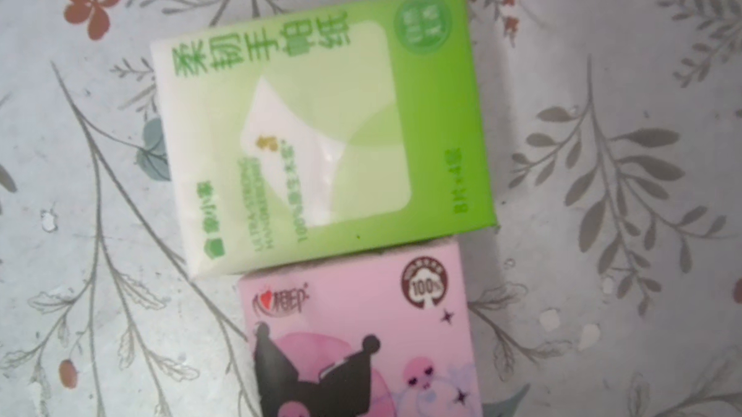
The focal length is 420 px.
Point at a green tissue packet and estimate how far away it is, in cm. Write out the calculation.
Location: (323, 120)
Edges: (168, 159), (478, 105)
Apparent size = √((478 − 168)² + (159 − 105)²) = 315 px
Physical size ≈ 7.1 cm
Distance from the camera = focal length × physical size ÷ apparent size = 420 × 7.1 ÷ 315 = 9.5 cm
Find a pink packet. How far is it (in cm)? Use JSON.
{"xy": [360, 324], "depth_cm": 9.5}
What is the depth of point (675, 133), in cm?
11.7
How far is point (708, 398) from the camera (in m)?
0.119
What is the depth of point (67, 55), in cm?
12.3
